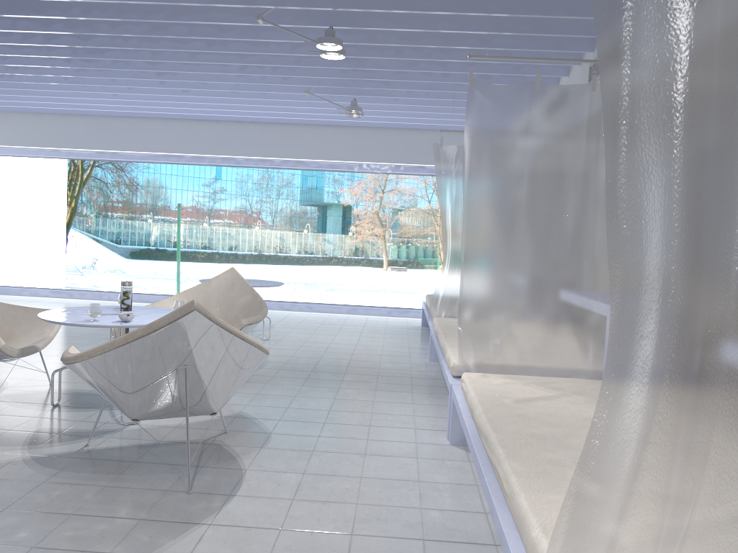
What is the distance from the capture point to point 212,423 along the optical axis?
3420mm

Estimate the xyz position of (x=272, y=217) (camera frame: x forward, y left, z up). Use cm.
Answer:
(1013, 153, 94)

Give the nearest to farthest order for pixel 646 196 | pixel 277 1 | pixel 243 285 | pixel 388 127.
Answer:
pixel 646 196 → pixel 277 1 → pixel 243 285 → pixel 388 127

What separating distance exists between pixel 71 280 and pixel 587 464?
10576 millimetres

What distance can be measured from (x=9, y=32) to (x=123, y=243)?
5.41 m

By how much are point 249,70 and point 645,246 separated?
5.27 metres

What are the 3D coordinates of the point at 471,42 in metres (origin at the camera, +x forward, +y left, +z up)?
(4.65, -0.75, 1.70)

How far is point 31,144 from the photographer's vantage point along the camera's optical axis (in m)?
8.44

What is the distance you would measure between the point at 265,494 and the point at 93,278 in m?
8.82

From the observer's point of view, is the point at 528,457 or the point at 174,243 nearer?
the point at 528,457

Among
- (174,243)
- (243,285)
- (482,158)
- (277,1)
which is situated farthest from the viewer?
(174,243)

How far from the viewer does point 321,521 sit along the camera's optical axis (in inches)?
91.4

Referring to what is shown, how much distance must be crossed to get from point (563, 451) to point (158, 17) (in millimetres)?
3925

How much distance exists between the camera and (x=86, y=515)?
2.28 meters

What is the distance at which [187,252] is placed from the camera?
1023 centimetres

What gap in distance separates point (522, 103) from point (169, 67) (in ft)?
12.5

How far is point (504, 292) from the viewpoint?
328 centimetres

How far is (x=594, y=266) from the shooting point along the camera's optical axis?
10.7 feet

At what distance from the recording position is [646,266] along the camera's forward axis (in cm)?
108

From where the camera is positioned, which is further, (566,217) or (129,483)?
(566,217)

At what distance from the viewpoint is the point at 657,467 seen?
1045mm

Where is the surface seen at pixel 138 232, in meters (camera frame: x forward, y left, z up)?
(10.25, 3.70, 0.71)

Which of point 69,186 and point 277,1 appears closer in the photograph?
point 277,1
